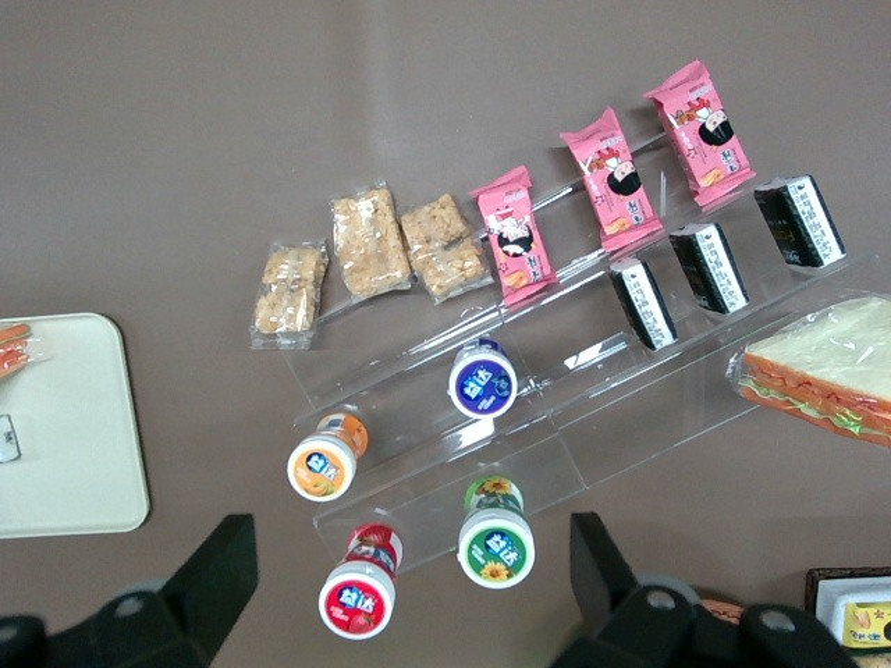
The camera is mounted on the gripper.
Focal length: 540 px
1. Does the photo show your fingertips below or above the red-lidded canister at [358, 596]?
above
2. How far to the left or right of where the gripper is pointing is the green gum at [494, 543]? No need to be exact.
right by 40 mm
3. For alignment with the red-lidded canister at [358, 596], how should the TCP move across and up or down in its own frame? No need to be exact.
left by 61 mm and down by 171 mm
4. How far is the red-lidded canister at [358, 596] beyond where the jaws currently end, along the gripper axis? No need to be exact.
221 mm
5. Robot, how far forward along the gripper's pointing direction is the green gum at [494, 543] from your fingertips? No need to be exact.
216 mm
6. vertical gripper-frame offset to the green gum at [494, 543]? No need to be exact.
down by 126 mm
